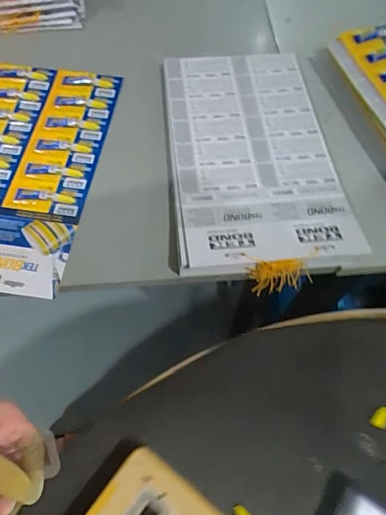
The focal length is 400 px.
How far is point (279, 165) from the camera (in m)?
0.584
